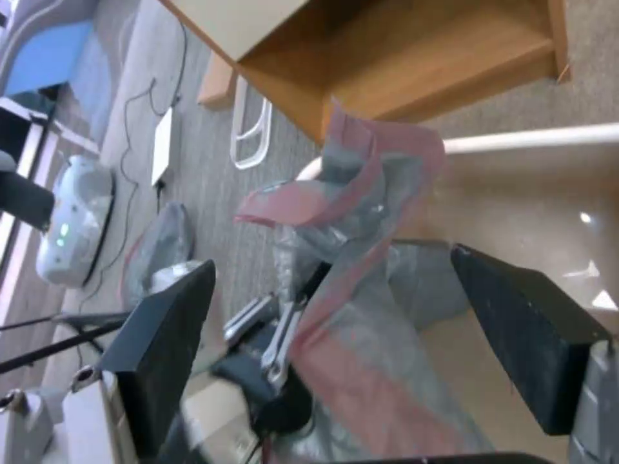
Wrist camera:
What is the true 3D distance from pixel column 536, row 106 to pixel column 243, row 27?
A) 23.3 centimeters
B) 42.8 centimeters
Answer: B
Please estimate how far pixel column 64, row 205 lies from pixel column 127, row 196.
A) 32.9 centimeters
B) 17.1 centimeters
C) 8.9 centimeters
Answer: A
Between pixel column 64, row 205 and pixel column 136, row 49, what's closest to the camera?
A) pixel column 136, row 49
B) pixel column 64, row 205
Answer: B
Estimate the distance from the camera to pixel column 536, row 106.
A) 86.9 centimeters
B) 168.2 centimeters
C) 44.8 centimeters
Answer: C
Pixel column 127, row 196 closer than 300 centimeters to the lens?
A) No
B) Yes
Answer: B
